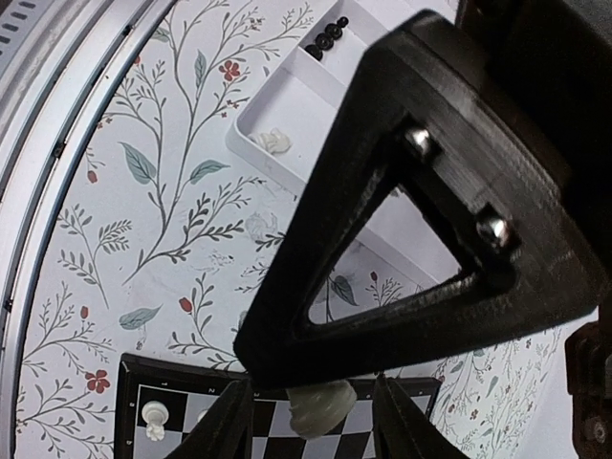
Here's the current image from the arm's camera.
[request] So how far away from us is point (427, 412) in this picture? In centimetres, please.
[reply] 27.2 cm
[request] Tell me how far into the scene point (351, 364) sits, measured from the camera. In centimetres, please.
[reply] 6.3 cm
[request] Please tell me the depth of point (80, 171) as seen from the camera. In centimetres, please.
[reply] 17.2 cm
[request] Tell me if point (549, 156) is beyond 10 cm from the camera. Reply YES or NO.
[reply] NO
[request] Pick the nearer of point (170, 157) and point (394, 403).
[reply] Point (394, 403)
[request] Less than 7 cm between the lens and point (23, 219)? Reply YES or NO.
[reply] NO
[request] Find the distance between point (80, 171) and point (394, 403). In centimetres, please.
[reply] 21.0 cm
